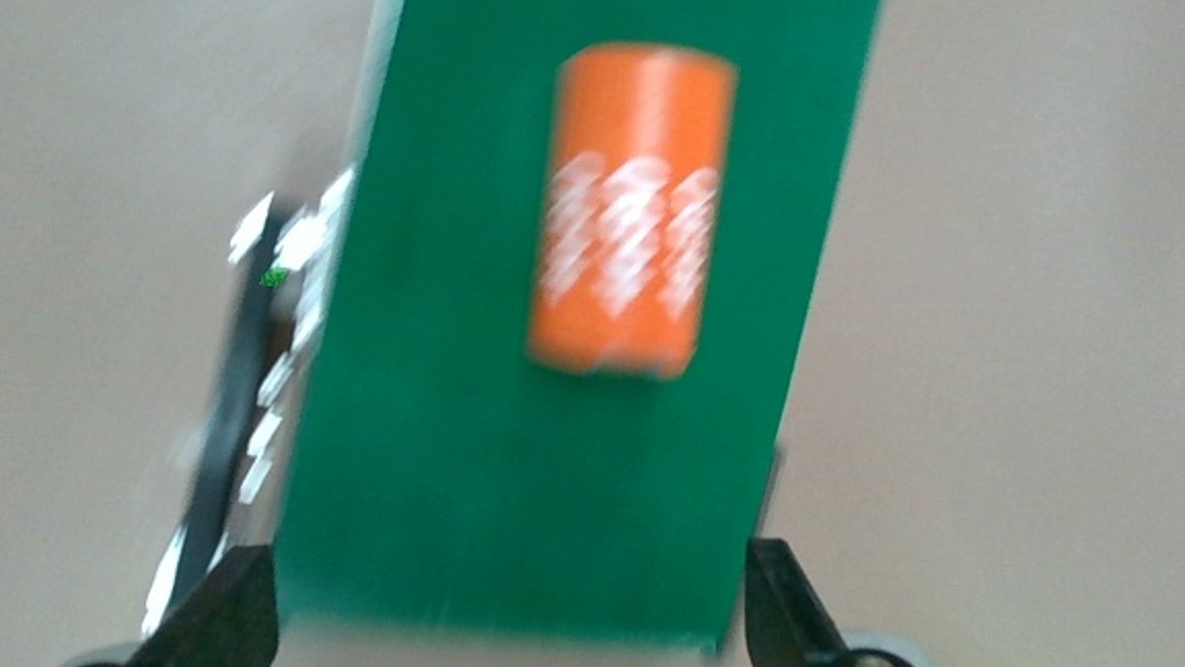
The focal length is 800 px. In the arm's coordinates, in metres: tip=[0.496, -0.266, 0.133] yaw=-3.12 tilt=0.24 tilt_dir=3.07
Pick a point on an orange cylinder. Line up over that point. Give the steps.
Orange cylinder: pixel (644, 114)
Where the gripper would land: (470, 442)
Gap right in the image ≈ 0.049 m
Gap up in the image ≈ 0.095 m
Image right, in the arm's axes = (cos(yaw), sin(yaw)) = (cos(-3.12), sin(-3.12)) = (-1.000, -0.022)
Image up, in the arm's axes = (-sin(yaw), cos(yaw)) = (0.022, -1.000)
Move = gap right * image right + gap up * image up = 0.049 * (-1.000, -0.022) + 0.095 * (0.022, -1.000) = (-0.047, -0.096) m
New position = tip + move = (0.496, -0.266) + (-0.047, -0.096) = (0.449, -0.362) m
Length of the move = sqrt((-0.047)^2 + (-0.096)^2) = 0.107 m
Lined up before the move (within 0.02 m)? 0.107 >= 0.02, so no
